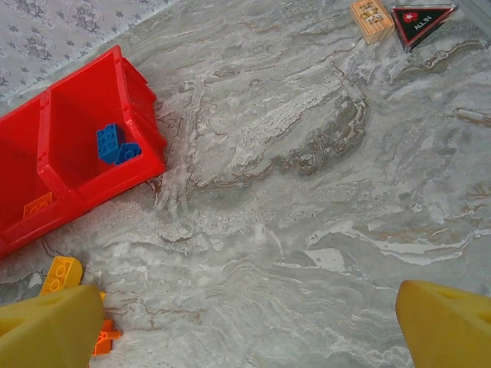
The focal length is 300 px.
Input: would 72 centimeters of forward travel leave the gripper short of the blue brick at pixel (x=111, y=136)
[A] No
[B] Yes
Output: [A] No
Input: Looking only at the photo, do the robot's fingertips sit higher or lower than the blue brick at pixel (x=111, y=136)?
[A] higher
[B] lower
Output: [B] lower
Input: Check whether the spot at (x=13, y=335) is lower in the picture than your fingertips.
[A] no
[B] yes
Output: [B] yes
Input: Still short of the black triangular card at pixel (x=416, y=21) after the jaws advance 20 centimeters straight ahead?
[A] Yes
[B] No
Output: [A] Yes
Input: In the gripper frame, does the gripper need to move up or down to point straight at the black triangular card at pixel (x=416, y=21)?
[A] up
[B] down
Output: [A] up
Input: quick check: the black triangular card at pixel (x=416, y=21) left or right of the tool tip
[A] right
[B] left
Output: [A] right
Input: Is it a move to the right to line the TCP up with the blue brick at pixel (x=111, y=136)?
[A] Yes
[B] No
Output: [B] No
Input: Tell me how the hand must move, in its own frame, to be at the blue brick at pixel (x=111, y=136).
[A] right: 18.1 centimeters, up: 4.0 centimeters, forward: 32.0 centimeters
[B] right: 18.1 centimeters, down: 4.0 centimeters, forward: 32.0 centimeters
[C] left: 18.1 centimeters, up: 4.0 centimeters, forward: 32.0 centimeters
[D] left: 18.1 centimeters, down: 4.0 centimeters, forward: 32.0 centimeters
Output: [D] left: 18.1 centimeters, down: 4.0 centimeters, forward: 32.0 centimeters
